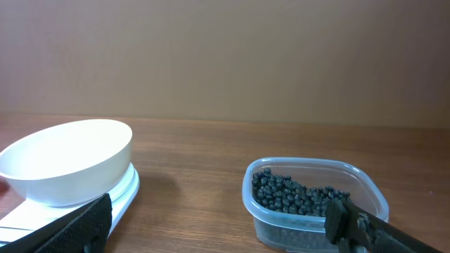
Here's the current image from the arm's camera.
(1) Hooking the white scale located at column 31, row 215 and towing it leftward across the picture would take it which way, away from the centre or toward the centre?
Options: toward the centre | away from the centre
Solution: away from the centre
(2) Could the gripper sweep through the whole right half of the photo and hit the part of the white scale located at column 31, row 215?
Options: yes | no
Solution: no
